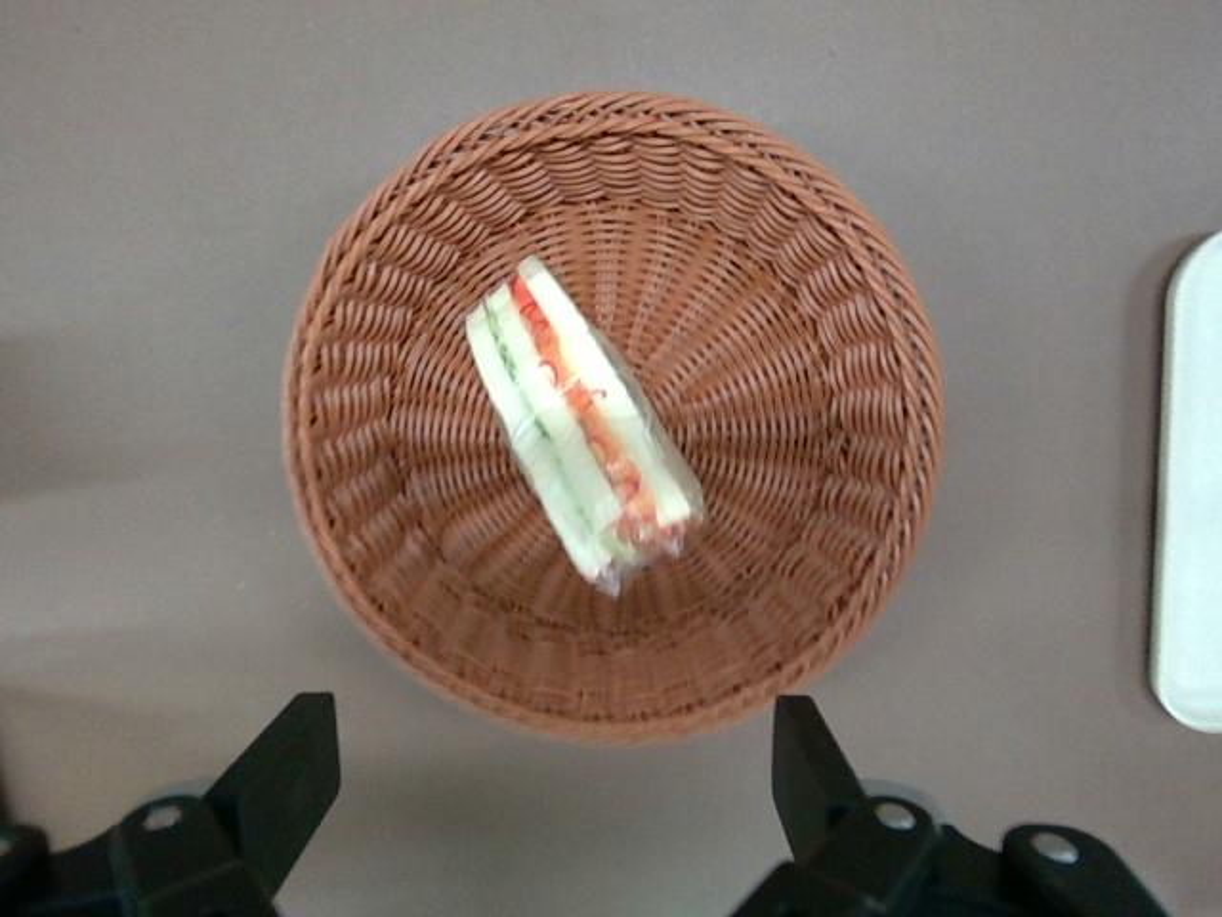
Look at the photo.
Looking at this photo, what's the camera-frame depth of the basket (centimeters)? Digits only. 36.0
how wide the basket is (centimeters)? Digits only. 28.7
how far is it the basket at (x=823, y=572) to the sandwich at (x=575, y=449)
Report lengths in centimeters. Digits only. 15.5
